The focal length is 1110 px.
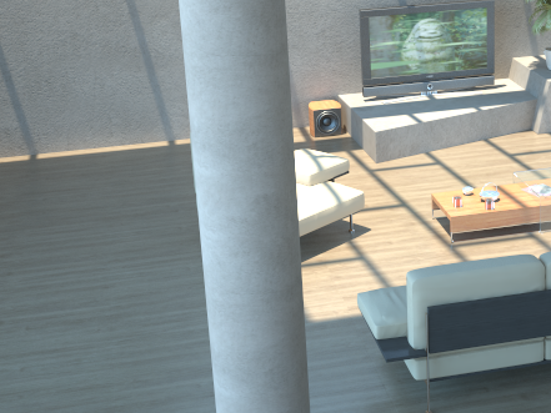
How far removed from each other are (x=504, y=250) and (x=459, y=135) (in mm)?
2902

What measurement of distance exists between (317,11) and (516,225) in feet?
13.7

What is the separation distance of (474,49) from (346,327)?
541cm

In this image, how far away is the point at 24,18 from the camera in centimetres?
1211

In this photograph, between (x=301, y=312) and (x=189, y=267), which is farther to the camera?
(x=189, y=267)

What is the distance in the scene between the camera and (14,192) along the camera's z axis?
1149cm

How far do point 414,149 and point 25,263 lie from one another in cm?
427

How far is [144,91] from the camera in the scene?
12.6m

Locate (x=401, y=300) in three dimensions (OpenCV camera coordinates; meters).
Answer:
(0.83, 0.61, 7.26)

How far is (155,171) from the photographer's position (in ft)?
38.8

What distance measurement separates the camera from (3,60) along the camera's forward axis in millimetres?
12244

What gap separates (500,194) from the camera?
9849 millimetres

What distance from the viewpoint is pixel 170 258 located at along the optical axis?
964 centimetres

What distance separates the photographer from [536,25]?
12.1m

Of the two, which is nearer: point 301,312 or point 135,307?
point 301,312

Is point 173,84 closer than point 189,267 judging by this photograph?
No

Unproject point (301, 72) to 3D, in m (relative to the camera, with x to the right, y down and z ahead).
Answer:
(0.30, -1.54, 12.77)

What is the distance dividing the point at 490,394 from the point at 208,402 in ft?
6.04

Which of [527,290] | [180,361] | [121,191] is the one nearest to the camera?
[527,290]

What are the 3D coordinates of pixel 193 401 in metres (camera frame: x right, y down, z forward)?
(-0.53, 1.27, 7.41)

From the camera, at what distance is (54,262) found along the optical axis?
9740 mm

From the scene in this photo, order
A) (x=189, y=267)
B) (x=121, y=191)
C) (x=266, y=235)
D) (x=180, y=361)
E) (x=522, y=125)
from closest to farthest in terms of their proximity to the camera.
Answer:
(x=266, y=235) < (x=180, y=361) < (x=189, y=267) < (x=121, y=191) < (x=522, y=125)

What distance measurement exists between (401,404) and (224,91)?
3752mm
